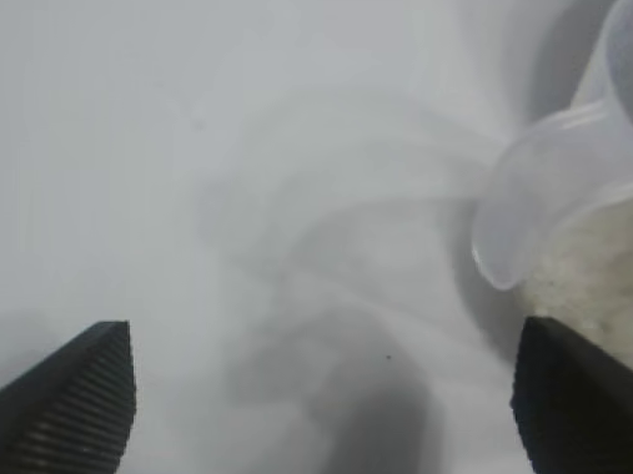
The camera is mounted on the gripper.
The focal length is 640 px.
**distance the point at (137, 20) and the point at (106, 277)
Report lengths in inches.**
4.2

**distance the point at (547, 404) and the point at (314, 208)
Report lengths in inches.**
3.9

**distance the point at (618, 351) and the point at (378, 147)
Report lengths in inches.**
3.6

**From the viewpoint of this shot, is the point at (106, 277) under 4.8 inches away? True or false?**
False

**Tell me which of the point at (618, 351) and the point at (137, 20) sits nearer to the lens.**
point at (618, 351)

